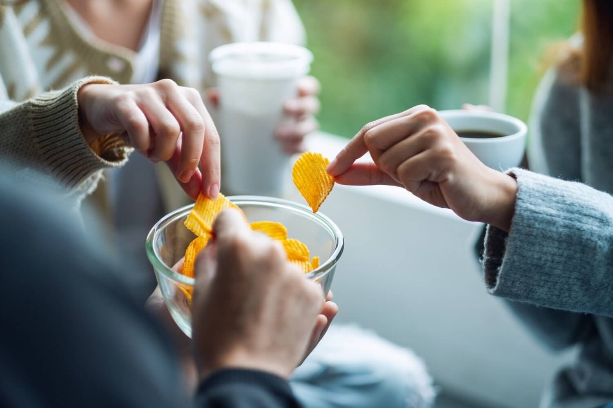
The clear glass bowl at pixel (255, 210) is how far from the camera?
(A) 1521 mm (B) 690 mm (C) 1024 mm (D) 465 mm
Answer: (B) 690 mm
The surface at (63, 253) is how far from the camera?
(A) 742 mm (B) 405 mm
Answer: (B) 405 mm
The surface at (16, 219) is how far from the camera?
(A) 592 mm (B) 865 mm (C) 405 mm (D) 277 mm
Answer: (C) 405 mm
The surface at (612, 334) is how far from the camera?
(A) 102 mm (B) 817 mm (C) 205 mm (D) 409 mm
Answer: (B) 817 mm
The surface at (103, 302) is how far from the camera?
(A) 407 mm (B) 630 mm (C) 977 mm (D) 262 mm
Answer: (A) 407 mm
If I drew a straight line from the clear glass bowl at pixel (255, 210) to the surface at (612, 334), how long would it be?
(A) 836 mm (B) 258 mm (C) 565 mm (D) 382 mm
Answer: (D) 382 mm
Give me the direct distance from the surface at (16, 219) to the surface at (103, 302).
(A) 29 mm (B) 58 mm
Answer: (B) 58 mm
